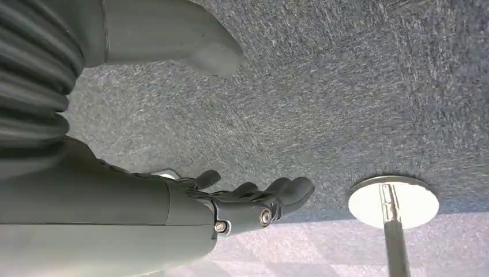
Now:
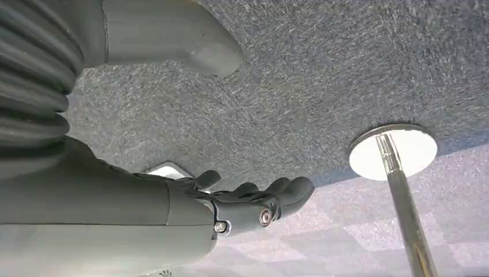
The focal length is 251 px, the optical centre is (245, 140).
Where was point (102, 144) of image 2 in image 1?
[108, 141]
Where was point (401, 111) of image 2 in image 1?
[408, 165]
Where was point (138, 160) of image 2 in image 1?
[140, 162]
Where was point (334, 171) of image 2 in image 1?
[331, 209]
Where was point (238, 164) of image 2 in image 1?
[237, 184]
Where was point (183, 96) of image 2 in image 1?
[196, 111]
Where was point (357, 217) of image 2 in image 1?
[347, 257]
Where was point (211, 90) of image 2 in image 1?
[224, 111]
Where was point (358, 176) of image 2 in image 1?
[355, 219]
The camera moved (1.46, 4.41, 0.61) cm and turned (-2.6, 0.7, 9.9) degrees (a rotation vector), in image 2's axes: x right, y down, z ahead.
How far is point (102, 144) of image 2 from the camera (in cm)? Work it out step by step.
In image 1: (108, 141)
Lens distortion: small
Corrected for the turn = (108, 141) rotated by (2.6, -0.7, -9.9) degrees = (105, 154)
Parallax in y = 154 - 144 = 10 px
Pixels from centre = 154 - 140 = 14 px
Depth = (focal length · move down - pixels from centre · move ahead) / parallax = (251 · 4.41 - 14 · 0.61) / 10 = (1106.91 - 8.54) / 10 = 1098.37 / 10 = 109.8 cm
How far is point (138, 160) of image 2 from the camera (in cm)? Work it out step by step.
In image 1: (140, 162)
Lens distortion: small
Corrected for the turn = (140, 162) rotated by (2.6, -0.7, -9.9) degrees = (141, 169)
Parallax in y = 169 - 160 = 9 px, too small to triangulate
Depth ≈ 116.2 cm
